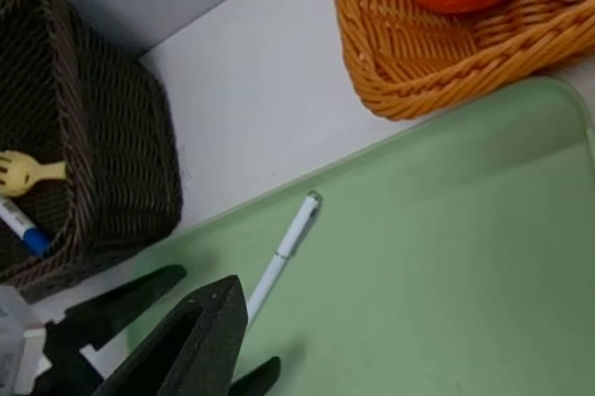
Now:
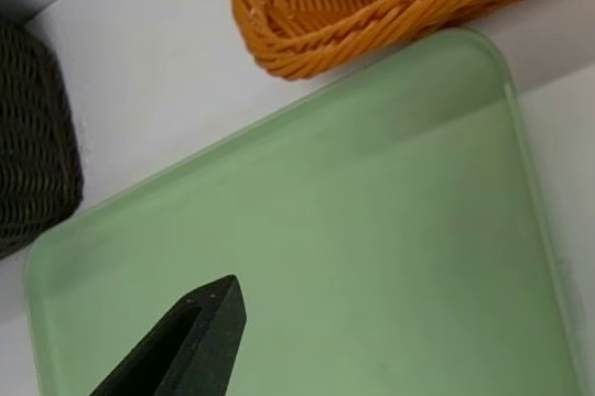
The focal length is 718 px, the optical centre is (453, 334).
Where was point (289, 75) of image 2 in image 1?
[392, 116]
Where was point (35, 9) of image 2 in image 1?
[149, 45]
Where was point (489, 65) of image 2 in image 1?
[573, 110]
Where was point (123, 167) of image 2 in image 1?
[223, 192]
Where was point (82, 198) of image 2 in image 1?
[180, 218]
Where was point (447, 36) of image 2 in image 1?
[534, 83]
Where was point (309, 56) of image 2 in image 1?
[412, 100]
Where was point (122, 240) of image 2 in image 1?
[217, 258]
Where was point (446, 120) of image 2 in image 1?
[530, 159]
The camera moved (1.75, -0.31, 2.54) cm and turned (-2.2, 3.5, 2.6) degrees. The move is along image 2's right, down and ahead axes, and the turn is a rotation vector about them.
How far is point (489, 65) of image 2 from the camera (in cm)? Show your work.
Same point in image 1: (573, 110)
Lens distortion: small
Without the rotation = (573, 110) rotated by (2.2, -3.5, -2.6) degrees = (519, 77)
Shift in x = 519 - 489 = 30 px
Pixels from centre = 519 - 453 = 66 px
Depth = (focal length * move right - pixels from centre * move ahead) / shift = (718 * 1.75 - 66 * 2.54) / 30 = (1256.5 - 167.64) / 30 = 1088.86 / 30 = 36.3 cm
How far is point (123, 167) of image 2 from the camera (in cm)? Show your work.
Same point in image 1: (223, 192)
Lens distortion: small
Without the rotation = (223, 192) rotated by (2.2, -3.5, -2.6) degrees = (164, 172)
Shift in x = 164 - 123 = 41 px
Pixels from centre = 164 - 453 = -289 px
Depth = (focal length * move right - pixels from centre * move ahead) / shift = (718 * 1.75 - (-289) * 2.54) / 41 = (1256.5 - (-734.06)) / 41 = 1990.56 / 41 = 48.6 cm
